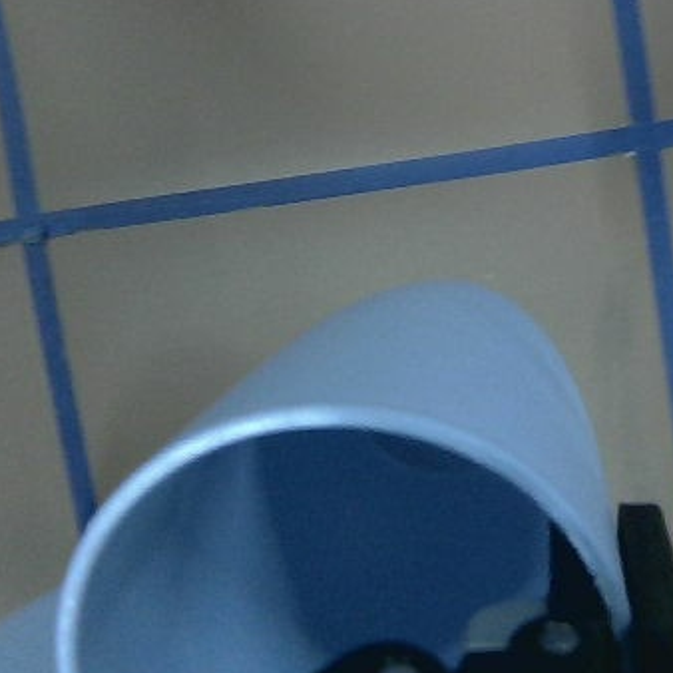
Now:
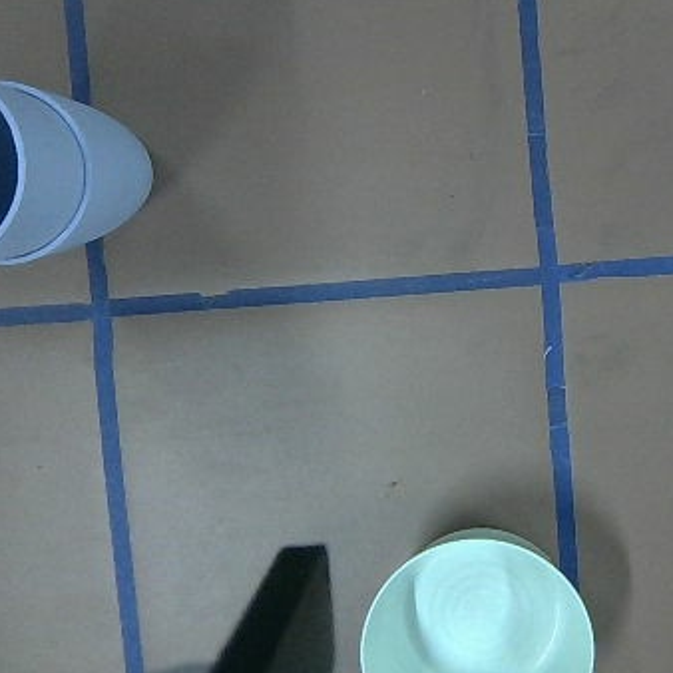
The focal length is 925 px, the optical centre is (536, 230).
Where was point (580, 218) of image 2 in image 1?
out of view
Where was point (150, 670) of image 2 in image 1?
out of view
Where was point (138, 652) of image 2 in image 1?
out of view
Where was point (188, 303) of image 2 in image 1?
out of view
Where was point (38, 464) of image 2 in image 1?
out of view
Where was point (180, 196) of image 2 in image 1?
hidden
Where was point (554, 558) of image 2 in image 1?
out of view
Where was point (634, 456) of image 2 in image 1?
out of view
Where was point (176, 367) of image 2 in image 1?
out of view
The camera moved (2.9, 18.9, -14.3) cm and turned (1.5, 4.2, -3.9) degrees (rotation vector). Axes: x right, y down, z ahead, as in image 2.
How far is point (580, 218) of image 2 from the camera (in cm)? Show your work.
In image 1: out of view, so can't triangulate
Depth by eye ≈ 50.6 cm
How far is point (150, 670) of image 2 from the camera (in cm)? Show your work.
In image 1: out of view, so can't triangulate
Depth by eye ≈ 51.8 cm
